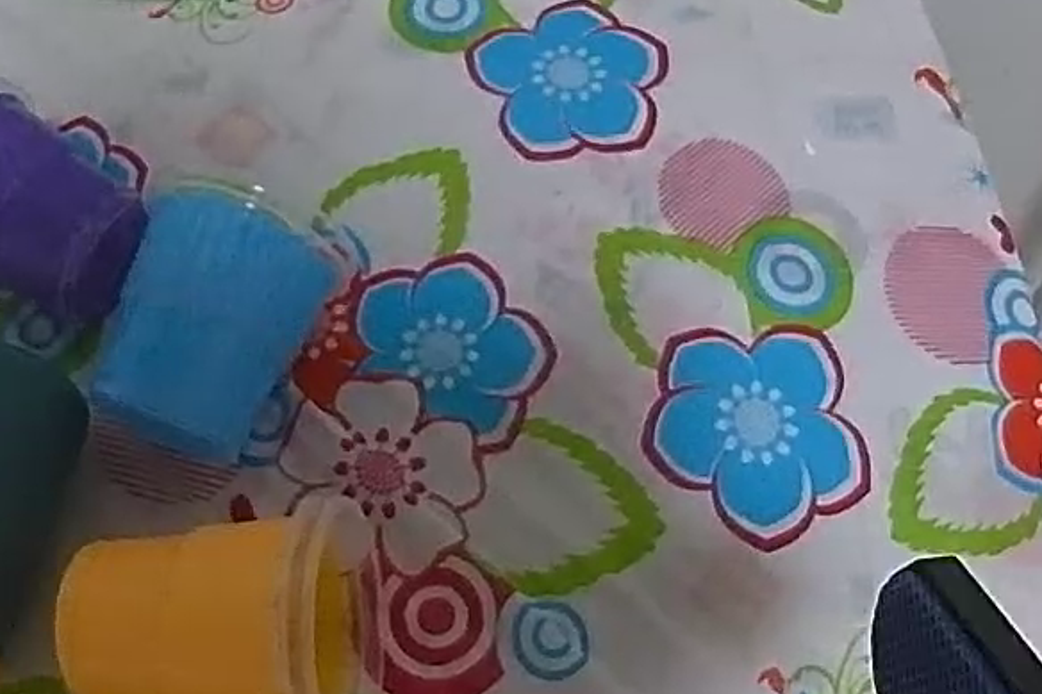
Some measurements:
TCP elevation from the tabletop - 8.5 inches
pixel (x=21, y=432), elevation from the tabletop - 1.6 inches
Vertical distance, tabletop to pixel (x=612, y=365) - 0.0 inches
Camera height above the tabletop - 13.5 inches
